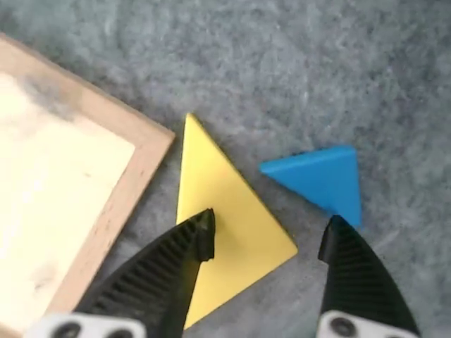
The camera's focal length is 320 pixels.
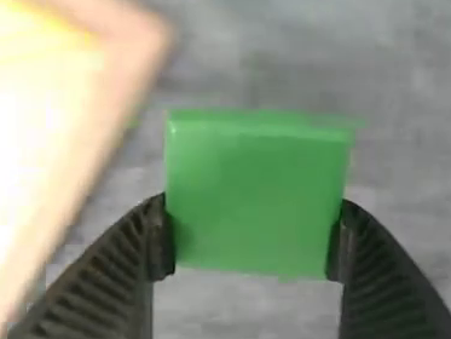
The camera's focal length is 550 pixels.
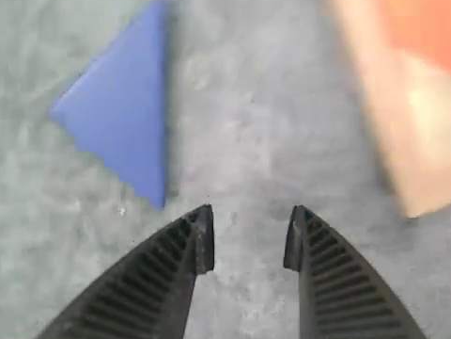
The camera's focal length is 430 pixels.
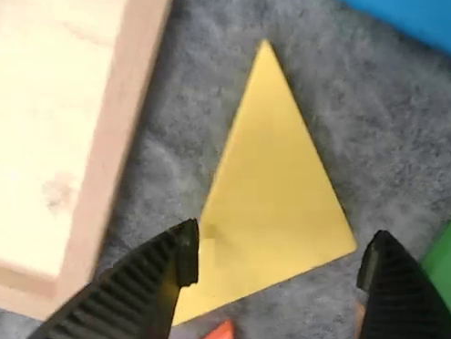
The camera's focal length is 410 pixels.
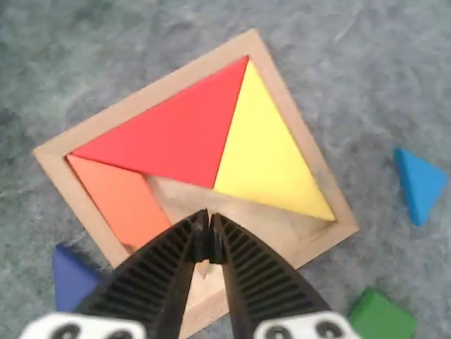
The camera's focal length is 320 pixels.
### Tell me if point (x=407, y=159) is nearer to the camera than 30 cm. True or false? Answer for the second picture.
True.

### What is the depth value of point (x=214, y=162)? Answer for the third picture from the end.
16 cm.

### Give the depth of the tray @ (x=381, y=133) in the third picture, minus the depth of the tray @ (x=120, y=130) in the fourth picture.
-8 cm.

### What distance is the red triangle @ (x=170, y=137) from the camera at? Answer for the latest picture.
16 cm.

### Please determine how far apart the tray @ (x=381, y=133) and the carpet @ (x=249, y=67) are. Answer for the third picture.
6 cm.

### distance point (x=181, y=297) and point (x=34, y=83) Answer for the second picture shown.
7 cm.

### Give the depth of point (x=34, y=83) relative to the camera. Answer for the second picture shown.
14 cm.

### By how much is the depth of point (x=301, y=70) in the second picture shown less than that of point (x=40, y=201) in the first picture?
22 cm.

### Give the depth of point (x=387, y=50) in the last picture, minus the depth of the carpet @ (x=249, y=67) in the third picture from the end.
4 cm.

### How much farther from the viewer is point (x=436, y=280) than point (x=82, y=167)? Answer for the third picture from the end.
3 cm.

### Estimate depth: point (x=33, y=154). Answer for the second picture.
15 cm.

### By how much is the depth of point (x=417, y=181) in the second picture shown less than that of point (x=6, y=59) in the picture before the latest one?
9 cm.

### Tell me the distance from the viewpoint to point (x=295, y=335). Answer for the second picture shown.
17 cm.

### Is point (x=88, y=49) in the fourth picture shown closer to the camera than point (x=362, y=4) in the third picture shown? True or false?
False.

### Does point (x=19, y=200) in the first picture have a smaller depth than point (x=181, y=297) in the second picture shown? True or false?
False.

